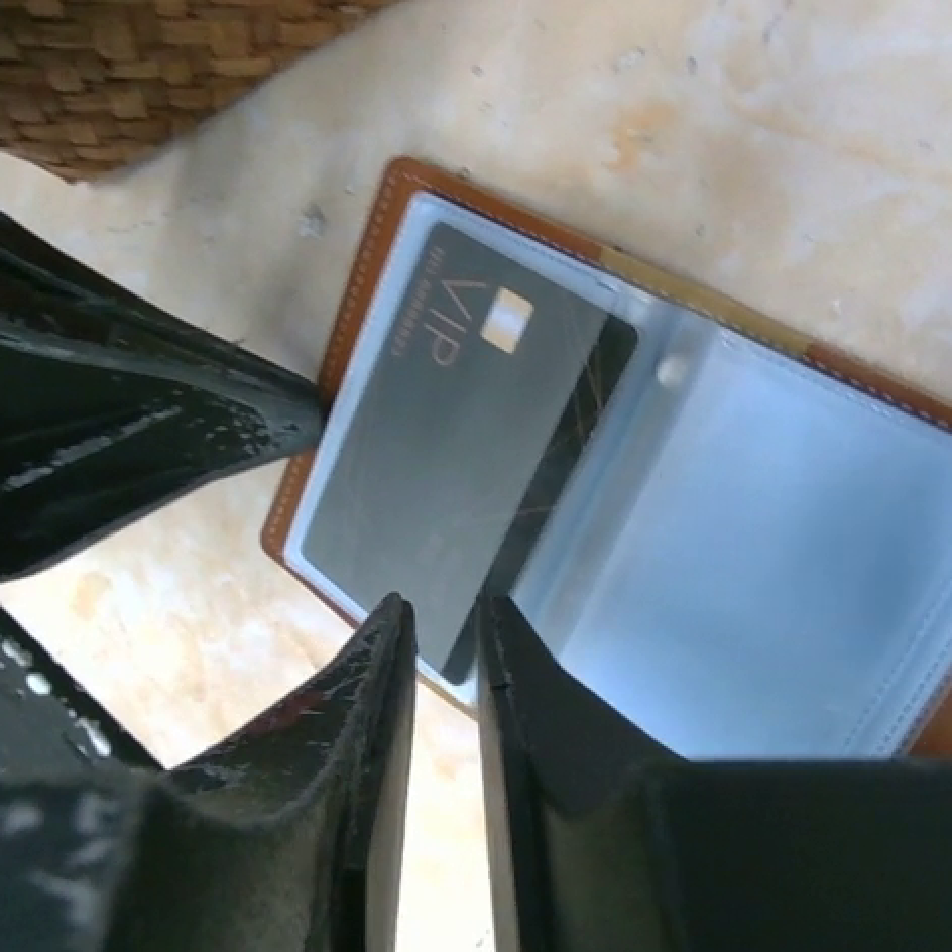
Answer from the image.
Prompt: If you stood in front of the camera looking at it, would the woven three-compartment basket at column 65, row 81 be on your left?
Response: no

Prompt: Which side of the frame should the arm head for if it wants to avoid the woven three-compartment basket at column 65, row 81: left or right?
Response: right

